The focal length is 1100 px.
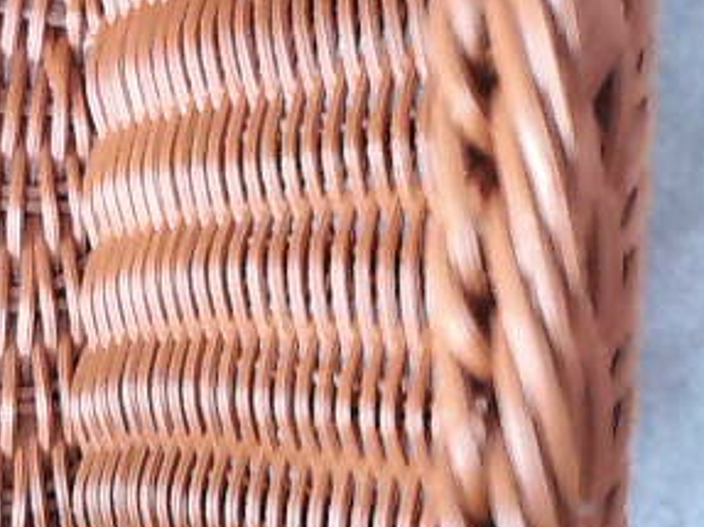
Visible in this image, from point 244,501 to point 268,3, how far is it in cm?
8.6

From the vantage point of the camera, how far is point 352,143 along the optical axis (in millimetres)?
180

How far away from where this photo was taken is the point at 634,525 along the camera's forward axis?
256 millimetres

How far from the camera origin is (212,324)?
0.651ft

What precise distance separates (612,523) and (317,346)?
0.069m

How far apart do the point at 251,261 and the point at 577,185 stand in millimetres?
103

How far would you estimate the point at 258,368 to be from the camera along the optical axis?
0.190m

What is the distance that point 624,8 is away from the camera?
0.365 ft

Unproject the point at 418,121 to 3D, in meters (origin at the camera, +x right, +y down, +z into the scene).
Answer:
(0.010, -0.022, 0.175)

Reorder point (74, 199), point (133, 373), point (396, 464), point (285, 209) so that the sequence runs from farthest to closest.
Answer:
point (74, 199) → point (133, 373) → point (285, 209) → point (396, 464)

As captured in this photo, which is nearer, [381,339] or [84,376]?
[381,339]

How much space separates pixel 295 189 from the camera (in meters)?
0.187

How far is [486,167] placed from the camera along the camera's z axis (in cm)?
9.9

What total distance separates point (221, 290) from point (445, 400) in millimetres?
104

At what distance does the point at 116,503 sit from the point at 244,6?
9.6 centimetres

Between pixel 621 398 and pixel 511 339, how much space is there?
34 mm

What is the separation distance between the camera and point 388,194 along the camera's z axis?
0.571ft

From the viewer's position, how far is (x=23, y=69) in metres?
0.236

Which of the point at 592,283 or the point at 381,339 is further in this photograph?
the point at 381,339

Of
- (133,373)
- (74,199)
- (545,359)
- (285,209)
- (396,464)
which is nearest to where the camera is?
(545,359)

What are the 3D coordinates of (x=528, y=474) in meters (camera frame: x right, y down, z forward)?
(0.015, 0.018, 0.093)

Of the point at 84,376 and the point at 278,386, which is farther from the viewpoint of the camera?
the point at 84,376

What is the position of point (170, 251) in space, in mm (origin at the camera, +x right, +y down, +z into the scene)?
(-33, -2, 210)
